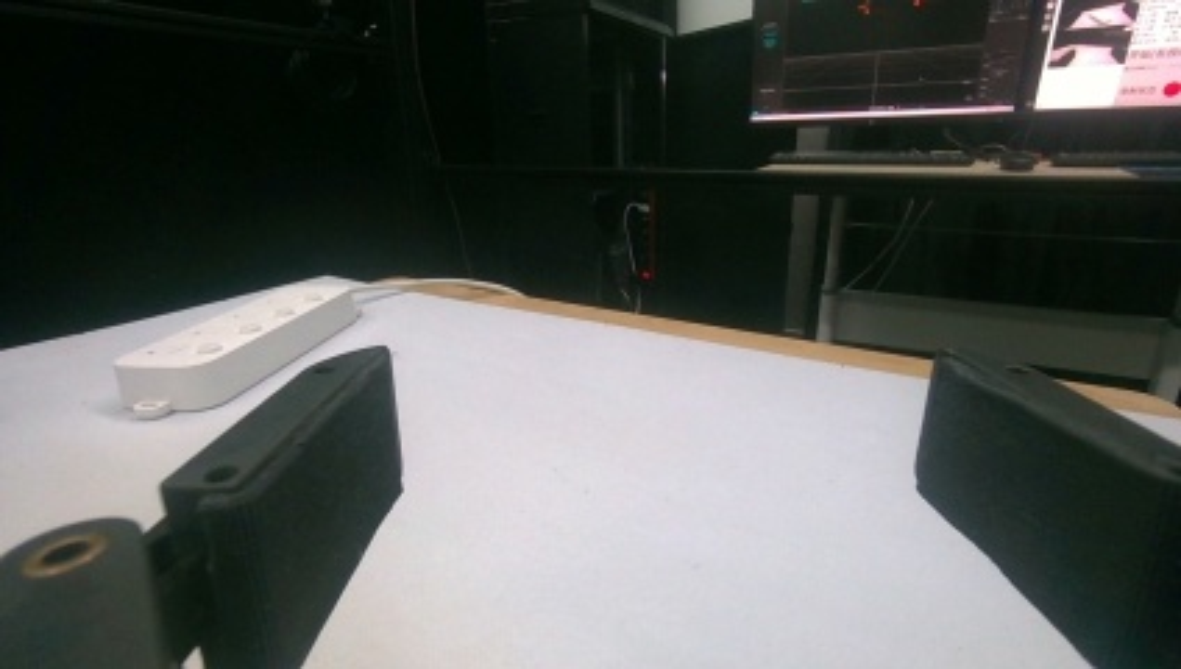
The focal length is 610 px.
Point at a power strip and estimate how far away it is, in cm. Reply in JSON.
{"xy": [238, 344], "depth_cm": 41.4}
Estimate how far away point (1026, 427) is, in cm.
7.7
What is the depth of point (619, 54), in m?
1.805
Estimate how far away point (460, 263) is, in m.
1.774
